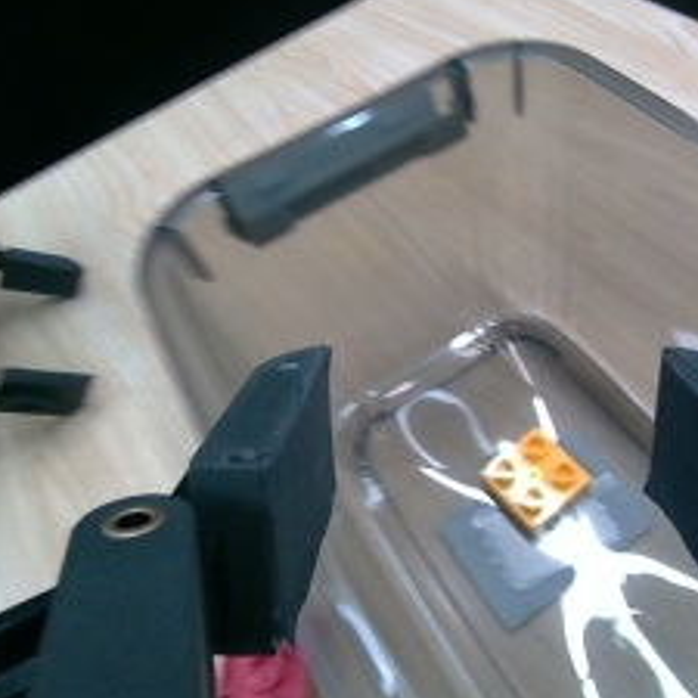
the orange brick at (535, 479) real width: 0.034 metres
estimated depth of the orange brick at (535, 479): 0.269 metres
